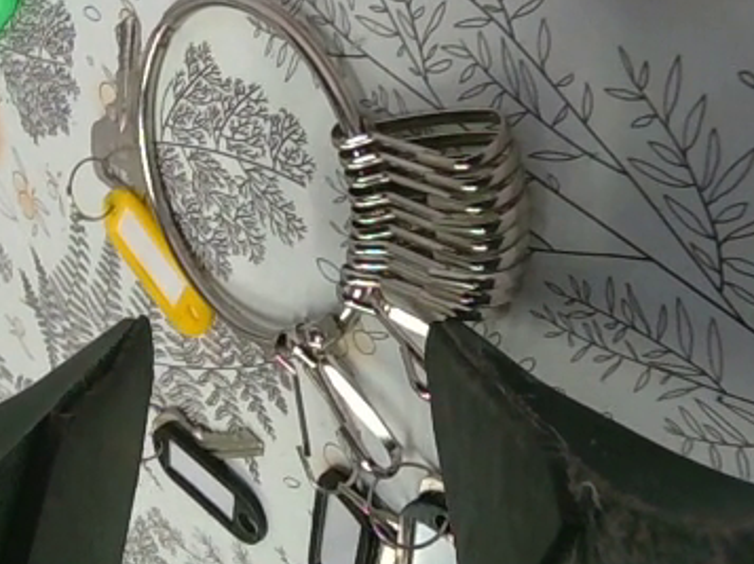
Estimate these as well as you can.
### If x runs from the photo's left edge rightward, is the yellow tag at (129, 224)'s x minus the black key tag at (341, 562)'s x positive?
No.

### With 12 o'clock as straight ahead, which is closer to the direction of the yellow tag at (129, 224) for a viewer at the camera looking where it looks: 3 o'clock or 9 o'clock?
9 o'clock.

### If someone viewed this photo upside down, would the yellow tag at (129, 224) look lower than the black key tag at (341, 562) to them?
Yes.

